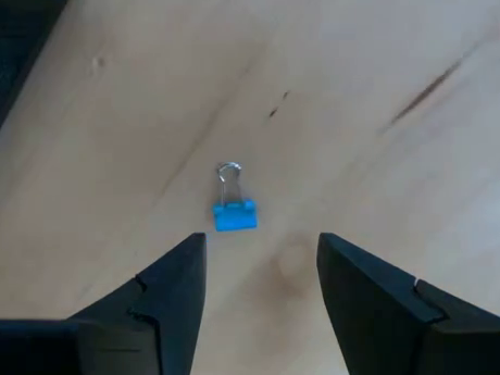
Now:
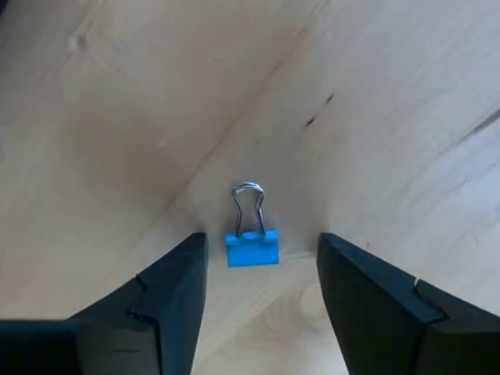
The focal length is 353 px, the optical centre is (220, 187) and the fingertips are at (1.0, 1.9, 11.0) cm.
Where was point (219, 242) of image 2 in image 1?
[207, 212]
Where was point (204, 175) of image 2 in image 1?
[195, 159]
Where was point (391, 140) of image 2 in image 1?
[336, 126]
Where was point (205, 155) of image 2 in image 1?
[195, 143]
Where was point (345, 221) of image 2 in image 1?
[307, 193]
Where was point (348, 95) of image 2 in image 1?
[299, 91]
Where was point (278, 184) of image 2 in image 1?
[252, 162]
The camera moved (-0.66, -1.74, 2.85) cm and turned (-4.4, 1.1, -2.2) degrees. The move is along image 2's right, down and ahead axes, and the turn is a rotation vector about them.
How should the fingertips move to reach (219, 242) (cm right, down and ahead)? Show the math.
Match in image 1: (207, 212)
Lens distortion: small
Corrected for the turn = (207, 212) rotated by (4.4, -1.1, 2.2) degrees = (200, 184)
Disparity in y = 184 - 242 = -58 px
Pixels from centre = 184 - 187 = -3 px
Depth = (focal length * move down - pixels from centre * move ahead) / disparity = (353 * (-1.74) - (-3) * 2.85) / (-58) = (-614.22 - (-8.55)) / (-58) = -605.67 / (-58) = 10.4 cm
Right of the camera = (x - centre x) * depth / focal length = (219 - 220) * 10.4 / 353 = 0.0 cm
Down from the camera = (y - centre y) * depth / focal length = (242 - 187) * 10.4 / 353 = 1.6 cm
From the fingertips = (right, down, depth) - fingertips = (0.0, 1.6, 10.4) - (1.0, 1.9, 11.0) = (-1.0, -0.3, -0.6) cm
If I closed now, would that point be between the fingertips? yes
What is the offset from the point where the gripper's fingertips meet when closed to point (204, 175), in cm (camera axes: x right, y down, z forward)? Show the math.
Match in image 1: (195, 159)
Lens distortion: small
Corrected for the turn = (195, 159) rotated by (4.4, -1.1, 2.2) degrees = (190, 130)
Disparity in y = 130 - 175 = -45 px
Pixels from centre = 130 - 187 = -57 px
Depth = (focal length * move down - pixels from centre * move ahead) / disparity = (353 * (-1.74) - (-57) * 2.85) / (-45) = (-614.22 - (-162.45)) / (-45) = -451.77 / (-45) = 10.0 cm
Right of the camera = (x - centre x) * depth / focal length = (204 - 220) * 10.0 / 353 = -0.5 cm
Down from the camera = (y - centre y) * depth / focal length = (175 - 187) * 10.0 / 353 = -0.3 cm
From the fingertips = (right, down, depth) - fingertips = (-0.5, -0.3, 10.0) - (1.0, 1.9, 11.0) = (-1.5, -2.2, -1.0) cm
If I closed now, would that point be between the fingertips? no
